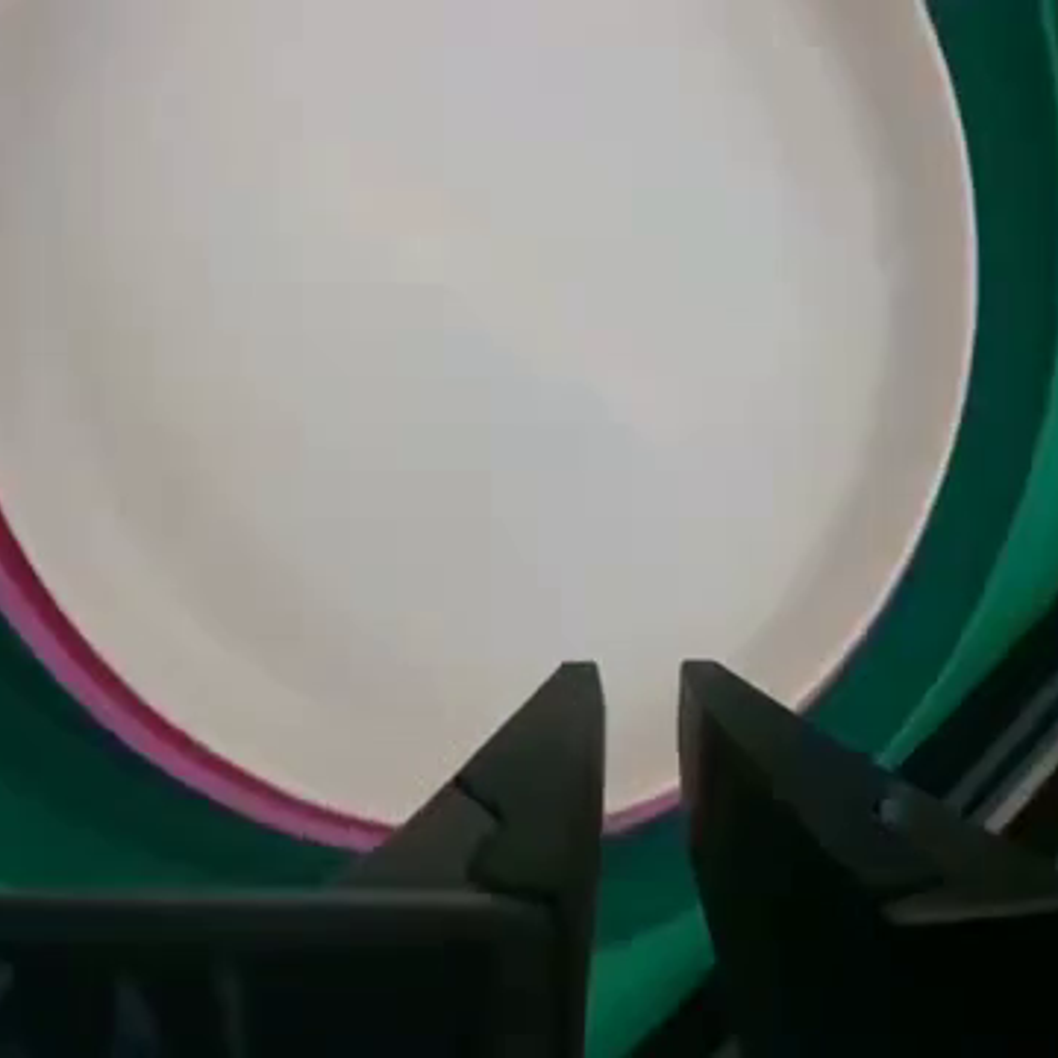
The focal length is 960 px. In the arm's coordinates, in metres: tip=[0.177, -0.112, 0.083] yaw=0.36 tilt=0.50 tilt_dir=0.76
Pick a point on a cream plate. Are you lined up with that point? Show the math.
Cream plate: pixel (456, 289)
Spot straight below the gripper: (455, 590)
Gap right in the picture ≈ 0.003 m
Gap up in the picture ≈ 0.049 m
Picture right, in the arm's axes = (cos(yaw), sin(yaw)) = (cos(0.36), sin(0.36)) = (0.936, 0.352)
Picture up, in the arm's axes = (-sin(yaw), cos(yaw)) = (-0.352, 0.936)
Move = gap right * picture right + gap up * picture up = 0.003 * (0.936, 0.352) + 0.049 * (-0.352, 0.936) = (-0.014, 0.047) m
Target = tip + move = (0.177, -0.112) + (-0.014, 0.047) = (0.163, -0.065) m
Distance to move = sqrt((-0.014)^2 + 0.047^2) = 0.049 m
Lined up (within 0.02 m)? 0.049 >= 0.02, so no
